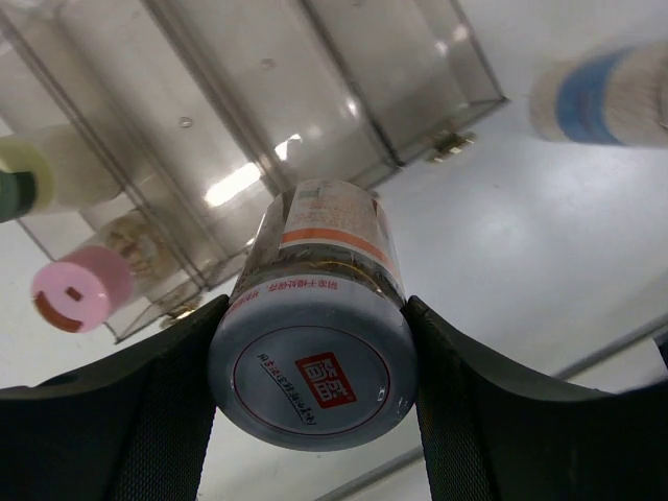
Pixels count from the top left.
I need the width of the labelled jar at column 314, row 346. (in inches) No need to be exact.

approximately 2 inches

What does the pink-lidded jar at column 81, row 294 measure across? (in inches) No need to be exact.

approximately 2 inches

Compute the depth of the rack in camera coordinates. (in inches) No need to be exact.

approximately 12 inches

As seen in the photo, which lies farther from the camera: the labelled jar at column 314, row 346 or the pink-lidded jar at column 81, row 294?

the pink-lidded jar

